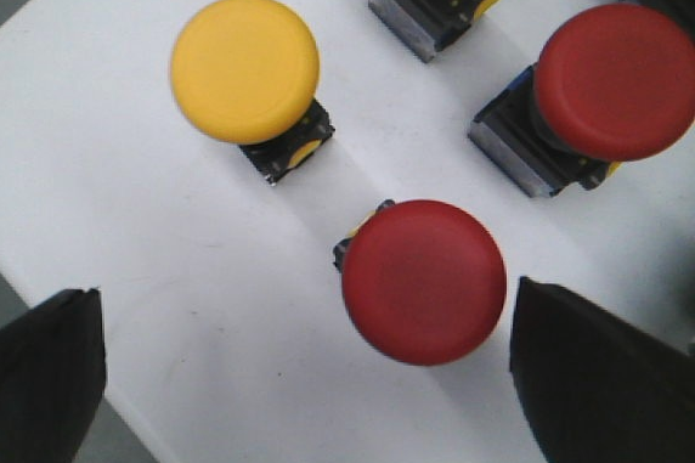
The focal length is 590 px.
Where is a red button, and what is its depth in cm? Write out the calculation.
Location: (423, 276)
Edge pixels: (387, 209), (461, 356)
Apparent size = √((461 − 387)² + (356 − 209)²) = 165 px
Real size ≈ 3.7 cm
Depth = focal length × real size ÷ apparent size = 590 × 3.7 ÷ 165 = 13.2 cm
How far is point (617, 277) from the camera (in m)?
0.206
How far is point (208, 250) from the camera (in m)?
0.216
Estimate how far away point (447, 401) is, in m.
0.204
